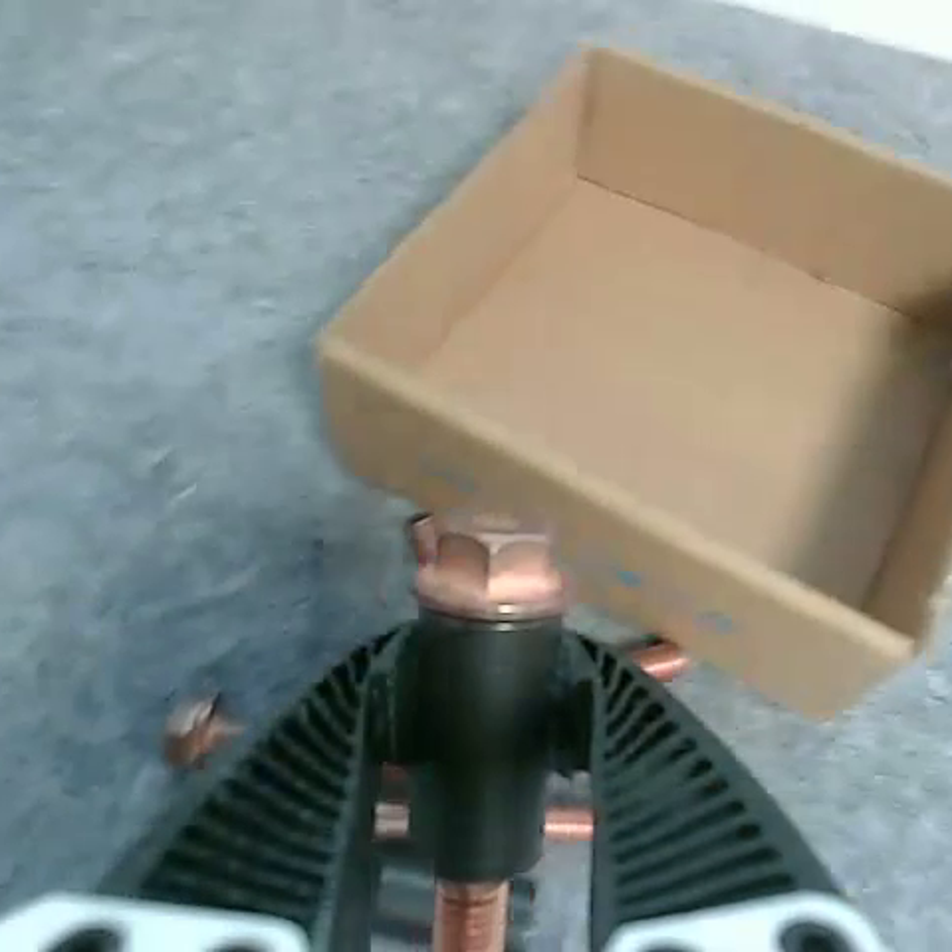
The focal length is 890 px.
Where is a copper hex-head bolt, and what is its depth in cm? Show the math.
Position in the image: (484, 564)
Endpoints: (488, 512), (488, 619)
Size in pixels = 619 - 512 = 107 px
True size ~ 1.4 cm
Depth = focal length * true size / size in pixels = 890 * 1.4 / 107 = 11.6 cm
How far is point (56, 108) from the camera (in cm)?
32.8
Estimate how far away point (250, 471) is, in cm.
25.6
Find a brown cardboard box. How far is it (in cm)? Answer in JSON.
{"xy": [701, 332], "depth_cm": 29.2}
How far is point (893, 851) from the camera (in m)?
0.22
